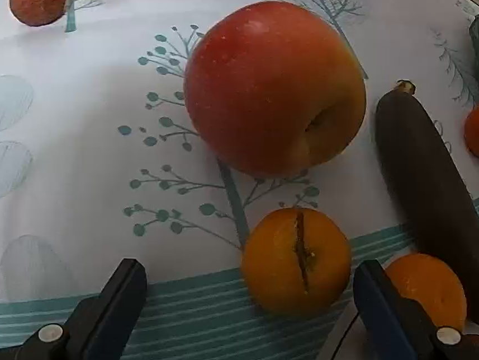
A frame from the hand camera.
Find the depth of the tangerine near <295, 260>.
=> 10.7 cm.
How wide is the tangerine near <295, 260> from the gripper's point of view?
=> 3.9 cm.
